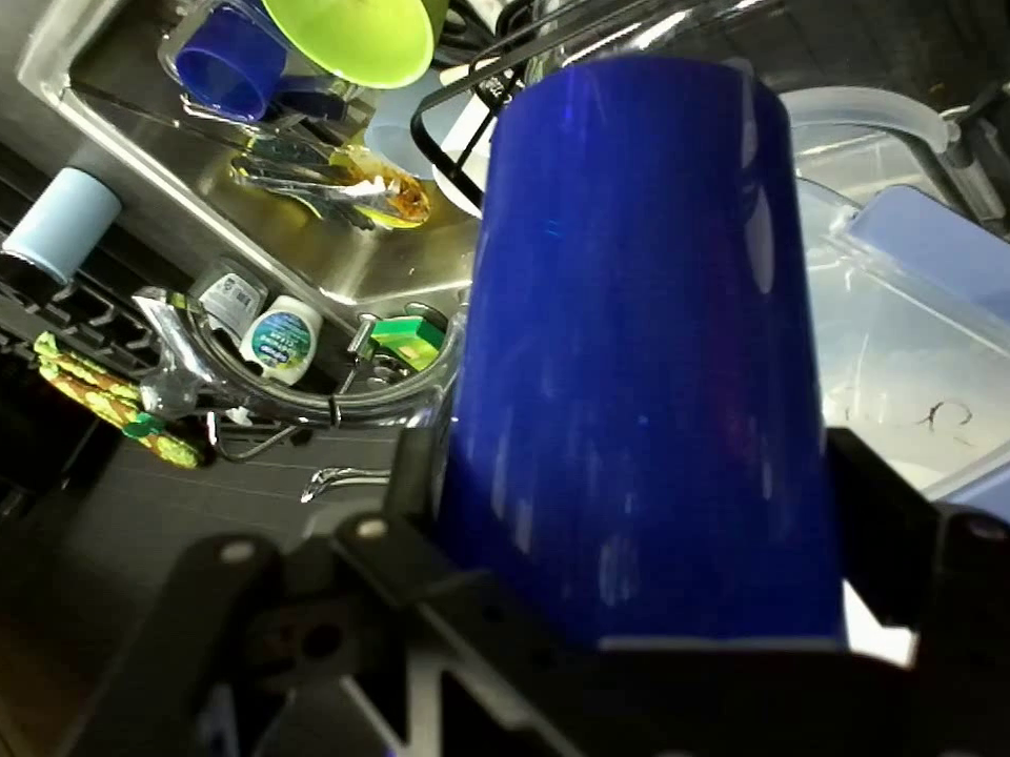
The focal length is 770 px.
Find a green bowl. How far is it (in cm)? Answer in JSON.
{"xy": [367, 38], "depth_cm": 58.8}
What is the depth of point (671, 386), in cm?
12.3
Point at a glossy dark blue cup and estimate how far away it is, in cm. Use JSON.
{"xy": [638, 497], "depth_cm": 11.7}
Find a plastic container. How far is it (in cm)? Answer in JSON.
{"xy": [956, 364], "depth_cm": 28.9}
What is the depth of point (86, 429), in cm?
164.8
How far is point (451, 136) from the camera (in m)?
0.381
